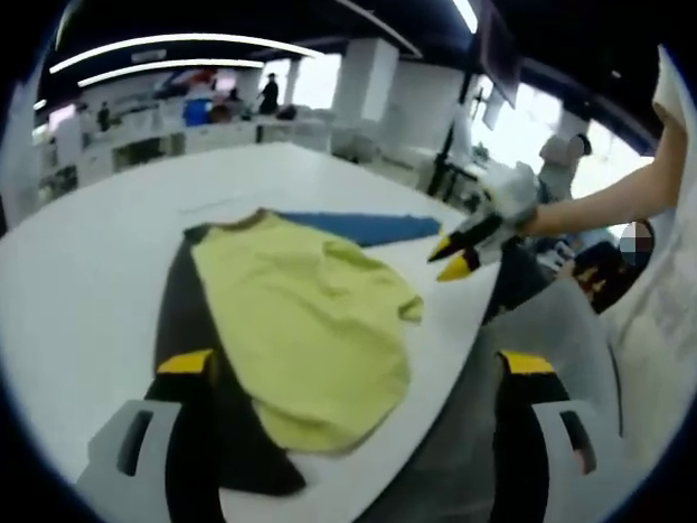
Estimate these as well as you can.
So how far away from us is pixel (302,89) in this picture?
5.299 metres
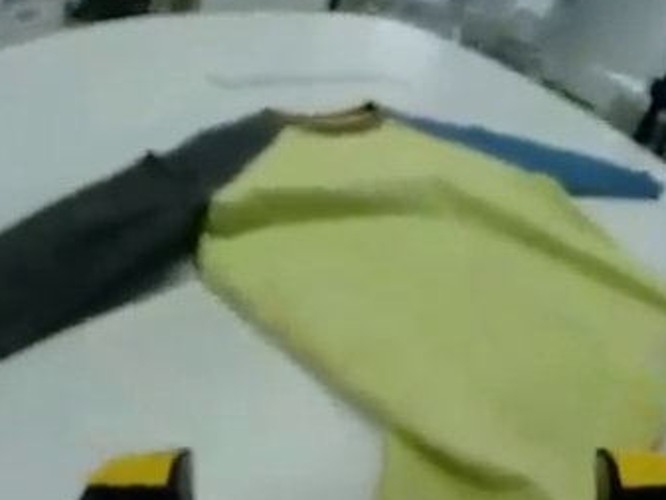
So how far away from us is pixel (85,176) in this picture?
0.293 metres
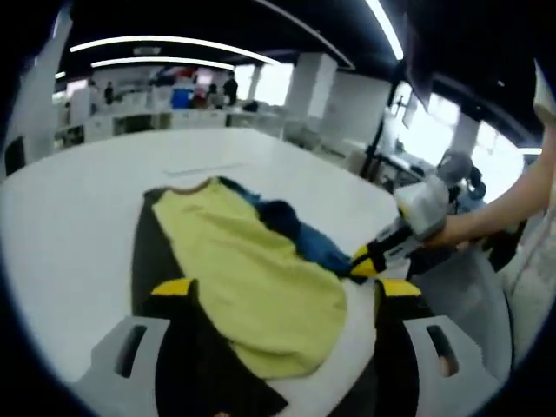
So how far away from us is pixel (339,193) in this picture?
0.582 metres
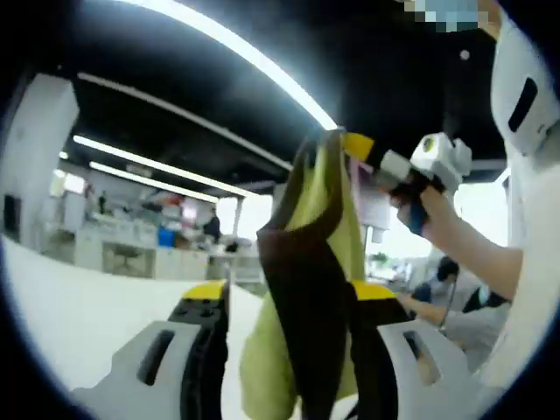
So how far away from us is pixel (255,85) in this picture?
2.063 metres
